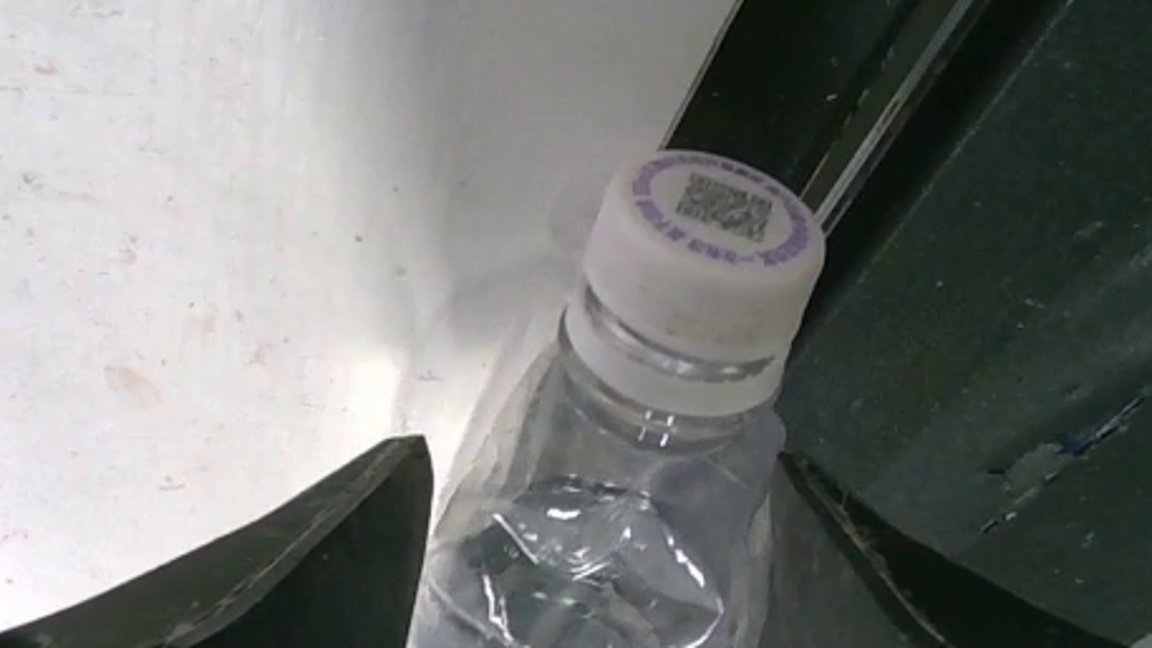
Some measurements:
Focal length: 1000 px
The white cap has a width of 2.8 cm.
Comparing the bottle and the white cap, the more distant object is the bottle.
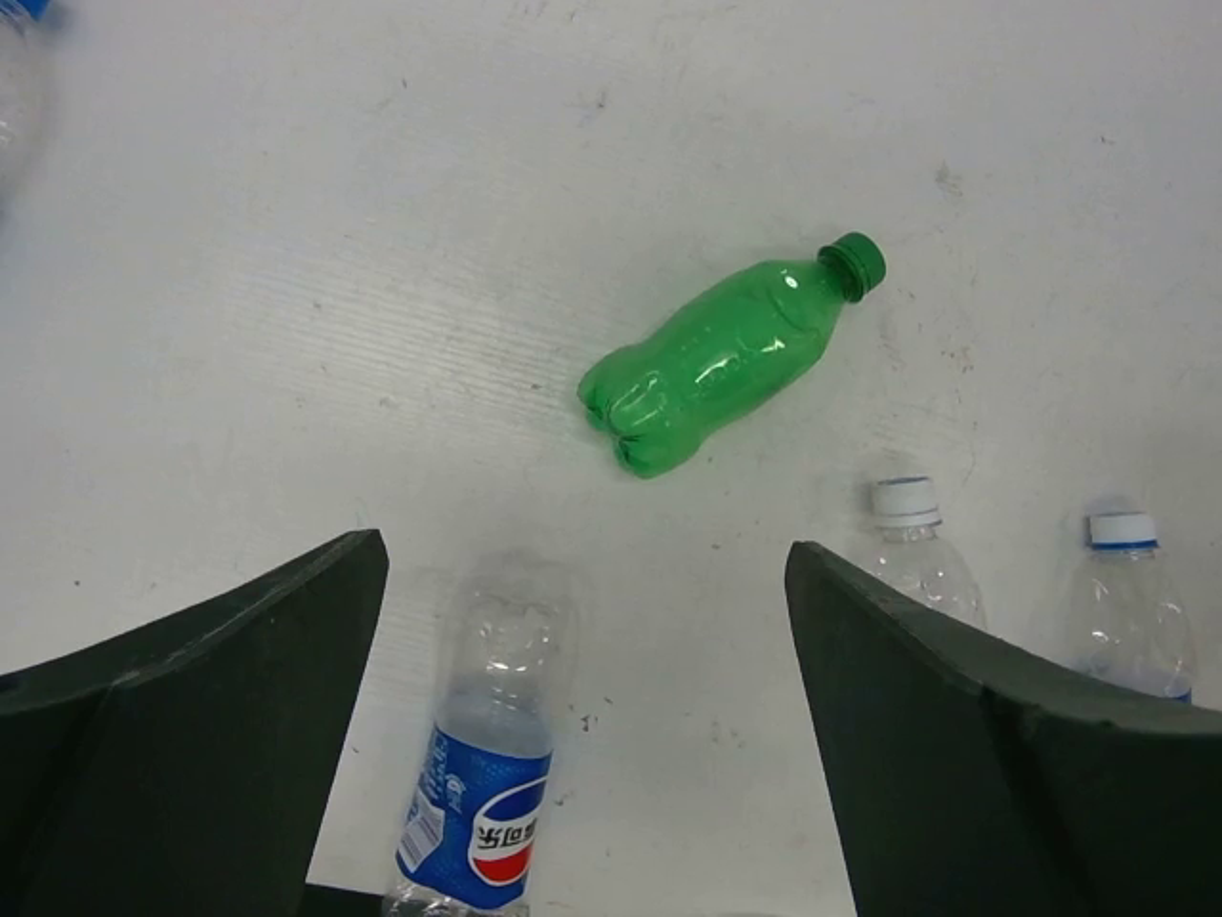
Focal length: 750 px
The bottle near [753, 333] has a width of 5.7 cm.
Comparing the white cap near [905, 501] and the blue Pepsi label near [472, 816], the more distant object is the white cap.
